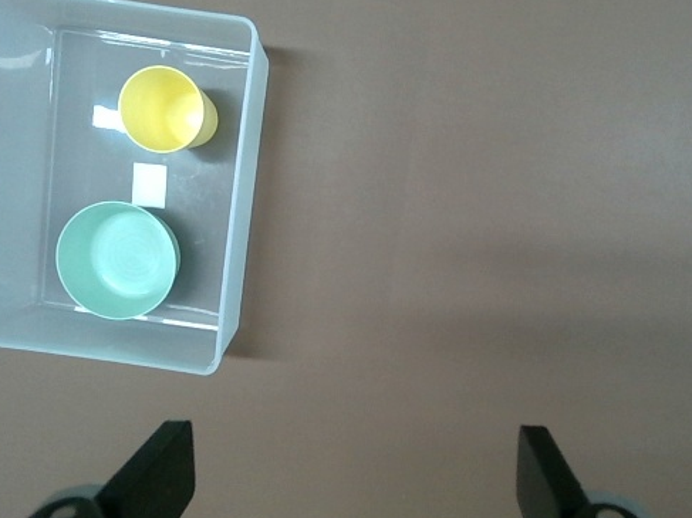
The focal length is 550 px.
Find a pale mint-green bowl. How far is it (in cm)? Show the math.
Pixel: (118, 251)
Edge pixels: (98, 315), (134, 206)
Apparent span = √((134 - 98)² + (315 - 206)²) = 115 px
Physical span ≈ 11.9 cm
Distance = focal length × physical span / apparent span = 550 × 11.9 / 115 = 56.9 cm
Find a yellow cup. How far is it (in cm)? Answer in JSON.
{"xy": [168, 117], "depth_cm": 55.9}
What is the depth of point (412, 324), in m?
0.604
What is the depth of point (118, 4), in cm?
46.7
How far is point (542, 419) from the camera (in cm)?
61.9
